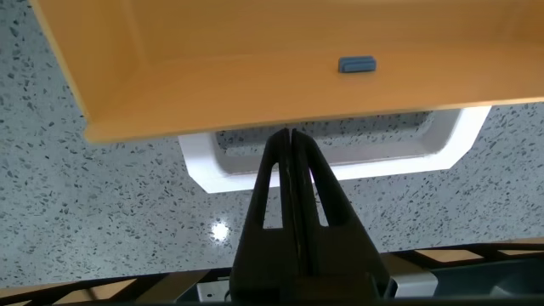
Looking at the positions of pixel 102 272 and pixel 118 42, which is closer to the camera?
pixel 118 42

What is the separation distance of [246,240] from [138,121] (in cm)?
4.9

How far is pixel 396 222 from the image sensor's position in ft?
0.726

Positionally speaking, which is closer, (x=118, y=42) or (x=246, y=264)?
(x=246, y=264)

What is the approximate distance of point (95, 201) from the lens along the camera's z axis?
17.8 centimetres

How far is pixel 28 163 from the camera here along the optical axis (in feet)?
0.515

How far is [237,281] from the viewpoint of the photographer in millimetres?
64

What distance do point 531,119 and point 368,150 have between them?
4.91 inches

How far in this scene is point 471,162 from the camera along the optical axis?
0.637 ft

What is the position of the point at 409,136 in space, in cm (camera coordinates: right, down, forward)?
(9.2, -1.0, 17.6)

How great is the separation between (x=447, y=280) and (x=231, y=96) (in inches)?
14.68

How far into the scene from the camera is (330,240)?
0.072 m

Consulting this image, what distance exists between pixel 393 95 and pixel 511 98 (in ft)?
0.117

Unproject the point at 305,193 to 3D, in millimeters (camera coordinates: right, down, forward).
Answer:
(12, 13, 86)

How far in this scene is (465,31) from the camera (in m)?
0.136

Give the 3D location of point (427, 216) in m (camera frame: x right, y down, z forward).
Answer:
(0.130, 0.052, 0.222)

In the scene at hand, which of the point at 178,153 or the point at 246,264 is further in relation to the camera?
the point at 178,153

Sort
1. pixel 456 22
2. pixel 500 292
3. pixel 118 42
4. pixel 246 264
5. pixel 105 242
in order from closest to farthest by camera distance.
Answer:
pixel 246 264
pixel 118 42
pixel 456 22
pixel 105 242
pixel 500 292

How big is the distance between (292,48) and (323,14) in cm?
2.0

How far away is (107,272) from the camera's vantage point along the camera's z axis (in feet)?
0.712

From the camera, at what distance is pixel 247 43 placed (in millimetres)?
130

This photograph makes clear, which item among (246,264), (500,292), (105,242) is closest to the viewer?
(246,264)

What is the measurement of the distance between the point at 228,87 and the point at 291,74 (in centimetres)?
2.7
